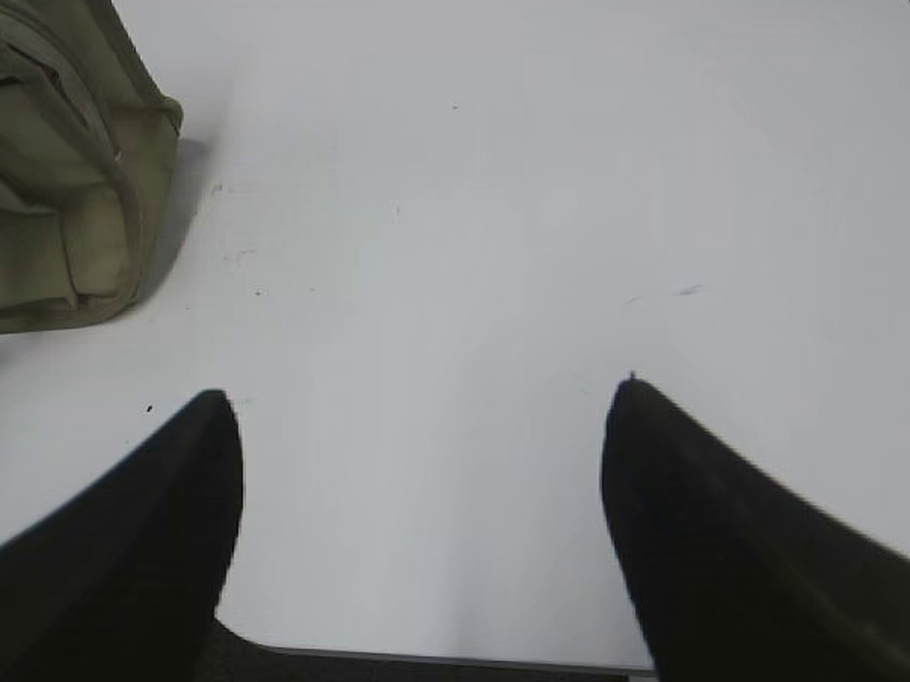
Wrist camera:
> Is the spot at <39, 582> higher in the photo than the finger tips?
No.
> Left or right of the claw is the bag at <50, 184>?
Left, judging by the image.
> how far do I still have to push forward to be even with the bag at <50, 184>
It's 282 millimeters.
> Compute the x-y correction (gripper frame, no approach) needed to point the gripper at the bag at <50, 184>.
It's 188 millimeters left and 36 millimeters down.
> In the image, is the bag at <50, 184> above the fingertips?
Yes.
